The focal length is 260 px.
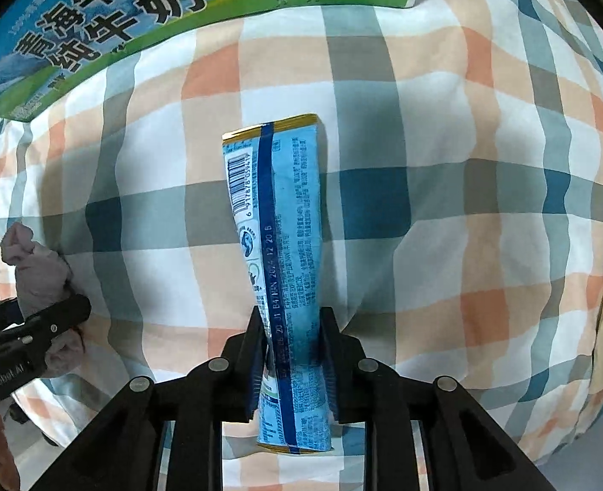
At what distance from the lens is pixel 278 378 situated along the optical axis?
0.096 m

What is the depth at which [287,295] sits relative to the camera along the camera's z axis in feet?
0.316

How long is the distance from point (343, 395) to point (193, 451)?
0.042 metres

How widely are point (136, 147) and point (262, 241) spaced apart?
0.093m

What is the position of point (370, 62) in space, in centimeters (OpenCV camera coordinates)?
(3.2, -8.4, 9.6)

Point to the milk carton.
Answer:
[94,13]

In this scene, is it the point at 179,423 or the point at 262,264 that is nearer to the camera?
the point at 179,423

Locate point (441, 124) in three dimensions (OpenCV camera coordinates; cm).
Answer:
(6.4, -5.5, 9.8)

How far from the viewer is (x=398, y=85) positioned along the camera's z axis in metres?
0.097

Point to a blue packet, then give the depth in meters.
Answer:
[281,265], 0.096 meters

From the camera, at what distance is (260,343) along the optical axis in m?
0.088

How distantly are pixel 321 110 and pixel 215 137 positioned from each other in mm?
50

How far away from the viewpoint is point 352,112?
101mm

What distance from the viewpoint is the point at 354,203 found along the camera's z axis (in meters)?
0.108

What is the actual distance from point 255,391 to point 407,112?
123 millimetres

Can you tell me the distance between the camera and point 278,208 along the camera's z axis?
0.096 m

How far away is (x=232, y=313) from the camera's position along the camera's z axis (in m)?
0.123
